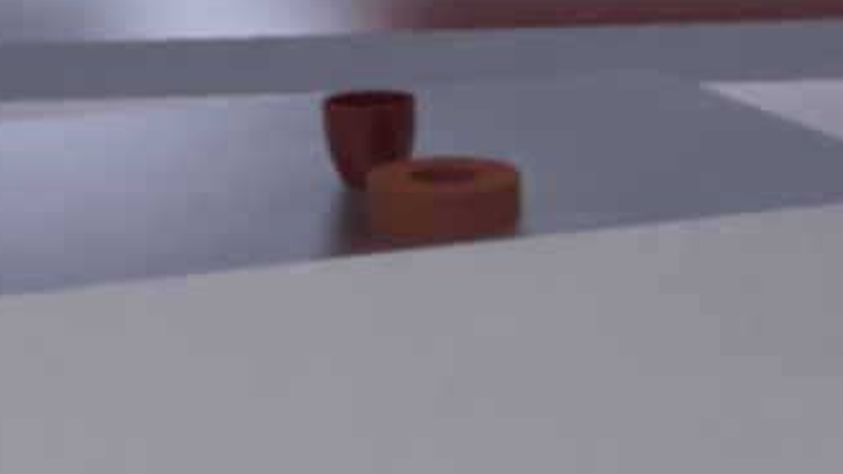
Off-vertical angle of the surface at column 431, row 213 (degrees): 0°
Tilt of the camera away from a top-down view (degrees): 73°
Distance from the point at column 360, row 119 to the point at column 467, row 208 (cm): 9.0 cm
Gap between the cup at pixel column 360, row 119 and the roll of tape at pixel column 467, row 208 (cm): 1.6 cm
